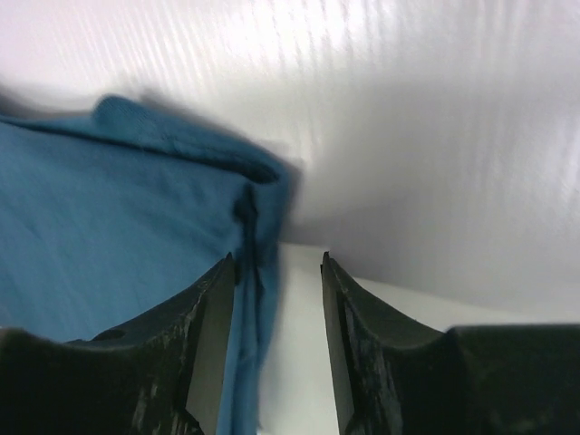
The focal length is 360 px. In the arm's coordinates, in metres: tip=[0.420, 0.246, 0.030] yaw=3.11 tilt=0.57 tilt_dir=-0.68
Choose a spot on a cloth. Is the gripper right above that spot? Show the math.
Cloth: at (125, 198)
Spot straight below the gripper: (289, 252)
Error right in the picture ≈ -0.069 m
Error up in the picture ≈ 0.022 m
Picture right, in the arm's axes = (cos(yaw), sin(yaw)) = (cos(3.11), sin(3.11)) = (-1.000, 0.032)
Picture up, in the arm's axes = (-sin(yaw), cos(yaw)) = (-0.032, -1.000)
Move = error right × picture right + error up × picture up = -0.069 × (-1.000, 0.032) + 0.022 × (-0.032, -1.000) = (0.068, -0.024) m
Target = tip + move = (0.420, 0.246) + (0.068, -0.024) = (0.488, 0.222) m
Distance to move = √(0.068² + (-0.024)²) = 0.072 m
Lined up (within 0.02 m)? 0.072 ≥ 0.02, so no
